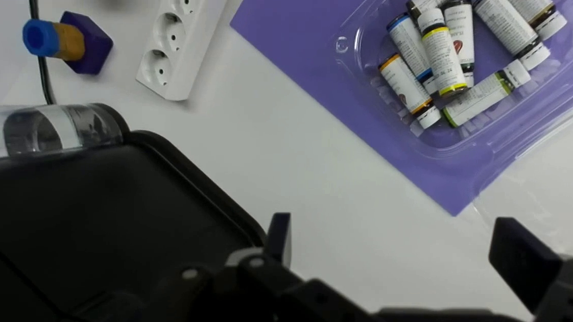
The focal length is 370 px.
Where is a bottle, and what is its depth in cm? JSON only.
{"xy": [497, 85], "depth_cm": 33.2}
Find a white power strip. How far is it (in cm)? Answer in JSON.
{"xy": [186, 21], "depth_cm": 40.1}
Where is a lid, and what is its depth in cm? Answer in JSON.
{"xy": [570, 188], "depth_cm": 36.4}
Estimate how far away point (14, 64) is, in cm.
52.6
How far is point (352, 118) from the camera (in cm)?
40.8
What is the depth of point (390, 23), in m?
0.355
